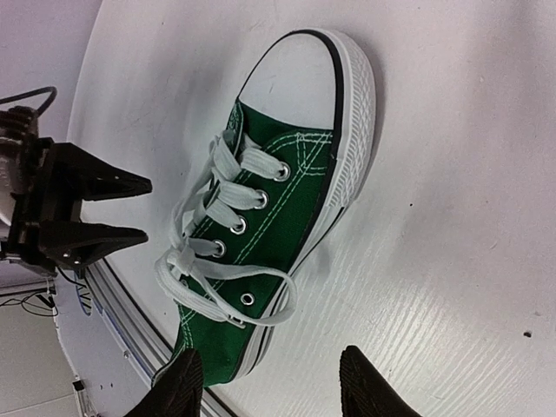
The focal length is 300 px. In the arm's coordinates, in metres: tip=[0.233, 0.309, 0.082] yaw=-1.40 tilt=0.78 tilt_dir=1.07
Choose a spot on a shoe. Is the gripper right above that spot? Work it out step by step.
Shoe: at (282, 175)
Where the gripper would land: (365, 296)
Gap right in the picture ≈ -0.026 m
Gap up in the picture ≈ 0.066 m
Picture right, in the arm's axes = (cos(yaw), sin(yaw)) = (cos(-1.40), sin(-1.40)) = (0.170, -0.985)
Picture up, in the arm's axes = (-sin(yaw), cos(yaw)) = (0.985, 0.170)
Move = gap right × picture right + gap up × picture up = -0.026 × (0.170, -0.985) + 0.066 × (0.985, 0.170) = (0.061, 0.037) m
New position = tip + move = (0.233, 0.309) + (0.061, 0.037) = (0.294, 0.346) m
Length of the move = √(0.061² + 0.037²) = 0.071 m
Lined up (within 0.02 m)? 0.071 ≥ 0.02, so no
